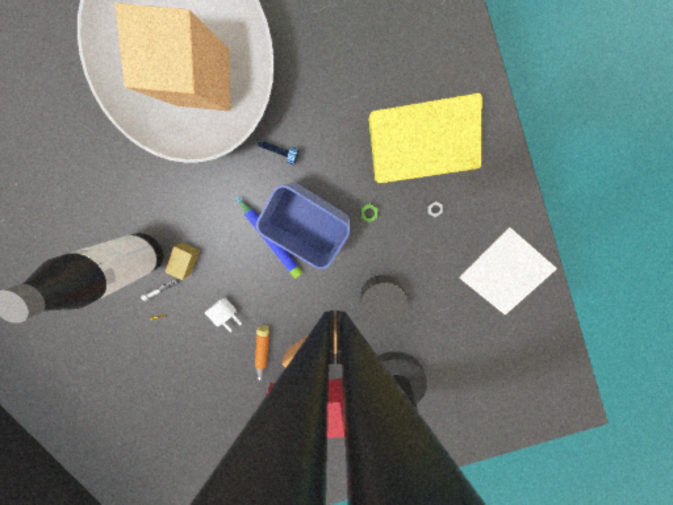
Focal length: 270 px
What's the depth of the cap at column 383, row 299 in this frame, in metres? Number only. 0.344
Say whether the marker at column 276, row 250 sits closer to the lens than the box at column 172, row 57 does. No
how far between the box at column 172, row 57 and the marker at column 276, row 250
I need it in metres. Number only. 0.208
How much further from the lens than the sponge at column 426, row 138 is the nut at column 373, row 216, in metres? Number only. 0.049
Is point column 78, row 159 nearer to the point the photo was taken from than point column 554, row 24? Yes
Pick the farther one: point column 473, row 467 or point column 392, row 221. point column 473, row 467
